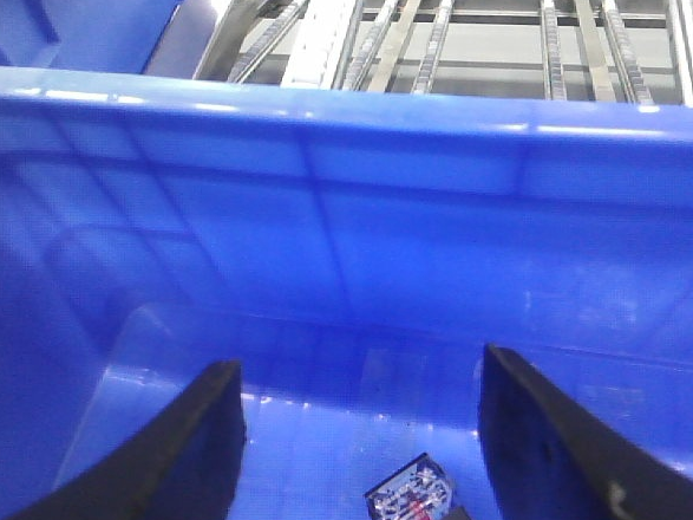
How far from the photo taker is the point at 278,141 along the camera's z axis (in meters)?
0.192

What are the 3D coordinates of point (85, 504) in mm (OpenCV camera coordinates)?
(-31, 28, 70)

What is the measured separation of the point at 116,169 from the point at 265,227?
0.201 ft

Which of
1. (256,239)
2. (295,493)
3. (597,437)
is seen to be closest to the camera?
(597,437)

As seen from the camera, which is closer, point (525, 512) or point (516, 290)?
point (525, 512)

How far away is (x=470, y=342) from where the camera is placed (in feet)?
0.981

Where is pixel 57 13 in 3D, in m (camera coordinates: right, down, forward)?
(-0.169, -0.144, 0.338)

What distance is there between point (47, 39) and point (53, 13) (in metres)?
0.016

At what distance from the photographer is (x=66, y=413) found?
0.295 m

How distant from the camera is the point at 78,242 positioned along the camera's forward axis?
0.277m

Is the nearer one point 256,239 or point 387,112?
point 387,112

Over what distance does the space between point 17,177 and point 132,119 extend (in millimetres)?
73

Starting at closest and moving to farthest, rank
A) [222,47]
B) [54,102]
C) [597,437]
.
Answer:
[597,437] → [54,102] → [222,47]

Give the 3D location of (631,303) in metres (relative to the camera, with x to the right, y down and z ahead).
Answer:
(0.115, 0.017, 0.238)

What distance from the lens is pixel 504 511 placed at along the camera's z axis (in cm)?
10.3

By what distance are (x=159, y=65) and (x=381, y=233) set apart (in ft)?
0.955

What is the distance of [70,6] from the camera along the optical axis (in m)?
0.347

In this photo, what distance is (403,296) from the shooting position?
0.270 meters

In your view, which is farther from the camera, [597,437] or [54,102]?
[54,102]

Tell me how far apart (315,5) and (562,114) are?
1.229 ft

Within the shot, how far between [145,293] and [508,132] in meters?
0.228

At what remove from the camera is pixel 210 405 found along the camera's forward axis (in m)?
0.094

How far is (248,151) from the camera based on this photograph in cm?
20.0
